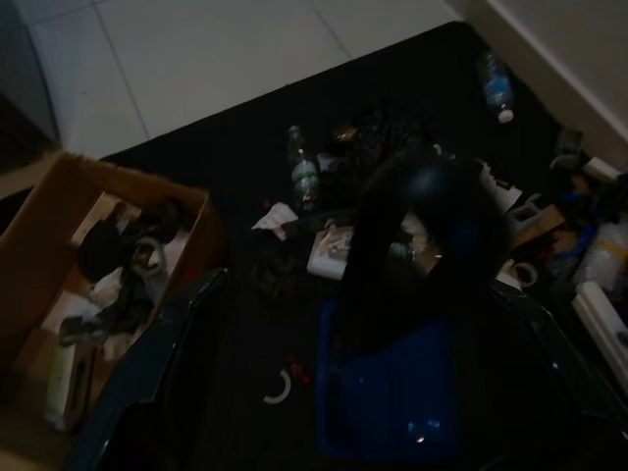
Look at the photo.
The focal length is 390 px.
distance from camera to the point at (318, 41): 31.9 inches
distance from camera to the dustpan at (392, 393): 21.5 inches
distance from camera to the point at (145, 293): 21.7 inches
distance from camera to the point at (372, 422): 20.9 inches
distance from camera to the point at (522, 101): 28.5 inches
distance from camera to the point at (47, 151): 28.3 inches
